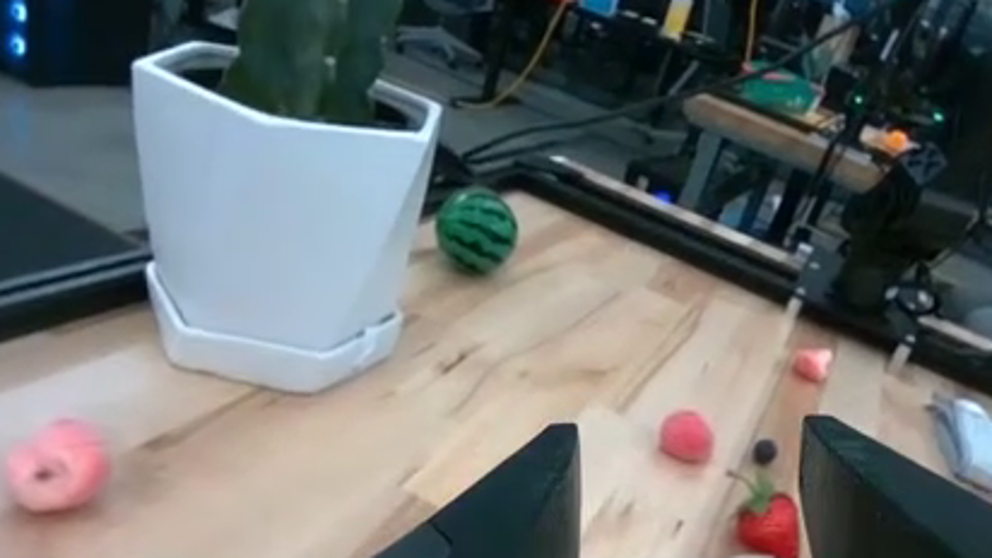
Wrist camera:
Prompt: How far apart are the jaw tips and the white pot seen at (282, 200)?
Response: 291 mm.

